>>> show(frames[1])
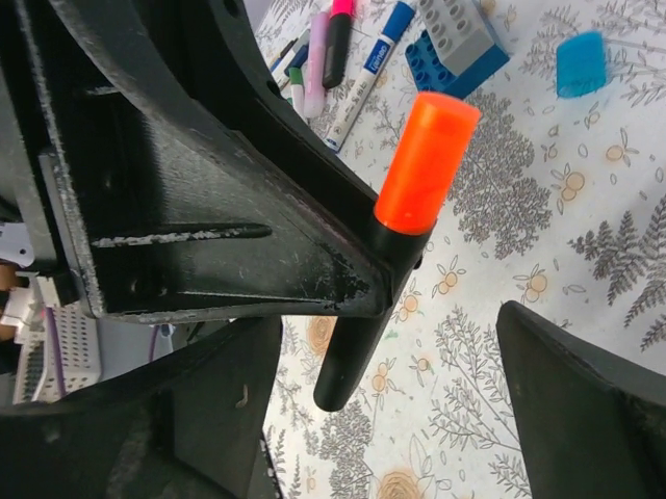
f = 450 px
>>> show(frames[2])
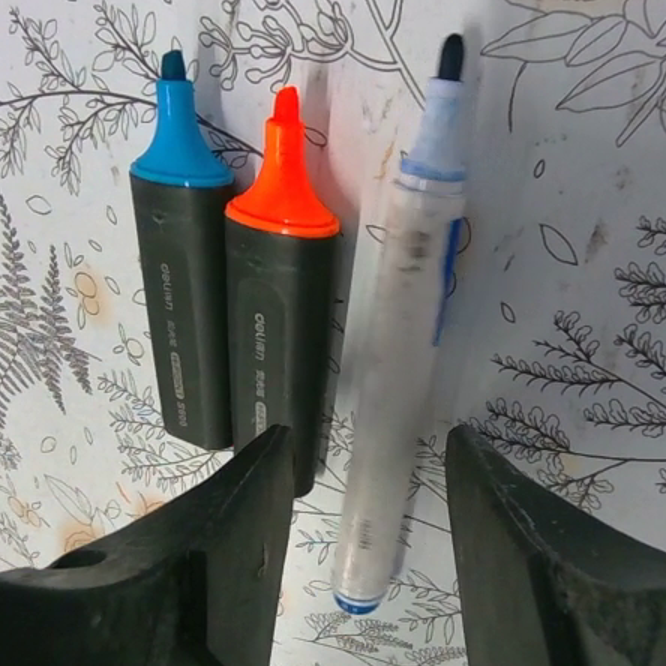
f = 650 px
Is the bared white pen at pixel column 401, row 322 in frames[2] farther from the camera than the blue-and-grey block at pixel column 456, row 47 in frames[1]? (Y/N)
N.
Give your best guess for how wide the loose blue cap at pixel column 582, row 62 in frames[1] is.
Approximately 0.026 m.
